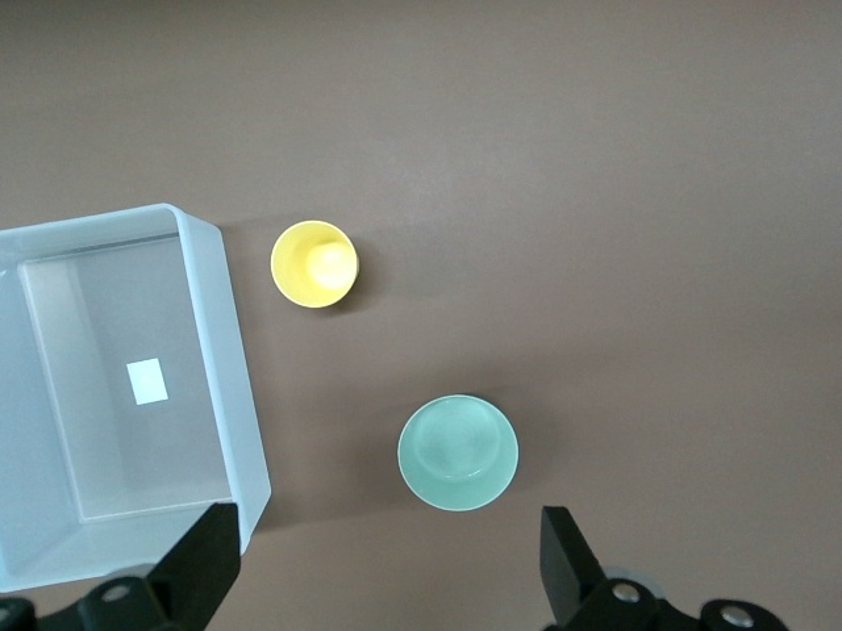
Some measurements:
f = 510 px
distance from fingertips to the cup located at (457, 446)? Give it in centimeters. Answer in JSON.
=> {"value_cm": 39.3}
